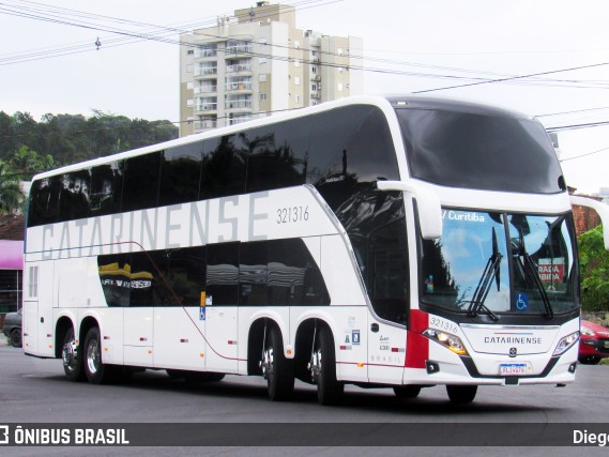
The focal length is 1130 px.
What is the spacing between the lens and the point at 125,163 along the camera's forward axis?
70.1ft

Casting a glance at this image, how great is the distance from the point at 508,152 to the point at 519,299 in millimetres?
2022

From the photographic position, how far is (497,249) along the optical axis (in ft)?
47.5

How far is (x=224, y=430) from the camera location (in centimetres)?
1274

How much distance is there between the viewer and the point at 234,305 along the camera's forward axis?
17.8 m

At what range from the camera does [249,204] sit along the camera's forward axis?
686 inches

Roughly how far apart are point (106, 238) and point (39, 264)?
323 centimetres

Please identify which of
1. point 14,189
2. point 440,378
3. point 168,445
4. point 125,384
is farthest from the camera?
point 14,189

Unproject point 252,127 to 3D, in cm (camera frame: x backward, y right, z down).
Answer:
(-1769, -82, -158)

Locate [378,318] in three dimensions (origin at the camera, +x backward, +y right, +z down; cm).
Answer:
(-1464, 96, 117)

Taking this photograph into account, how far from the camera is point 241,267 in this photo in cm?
1765

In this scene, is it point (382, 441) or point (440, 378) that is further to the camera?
point (440, 378)

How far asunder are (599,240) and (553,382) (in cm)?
2791

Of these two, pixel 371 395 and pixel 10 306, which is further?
pixel 10 306

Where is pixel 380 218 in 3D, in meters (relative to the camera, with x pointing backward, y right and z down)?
(-14.64, 0.99, -0.13)

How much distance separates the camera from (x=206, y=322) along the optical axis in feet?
60.7

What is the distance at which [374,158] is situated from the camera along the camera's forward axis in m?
14.9

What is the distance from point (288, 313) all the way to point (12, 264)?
3985 cm

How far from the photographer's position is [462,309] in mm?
14140

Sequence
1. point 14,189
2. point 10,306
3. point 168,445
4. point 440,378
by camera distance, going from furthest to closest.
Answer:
point 14,189, point 10,306, point 440,378, point 168,445

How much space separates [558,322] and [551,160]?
7.52 feet

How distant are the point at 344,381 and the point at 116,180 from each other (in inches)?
315

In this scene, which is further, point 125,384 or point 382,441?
point 125,384
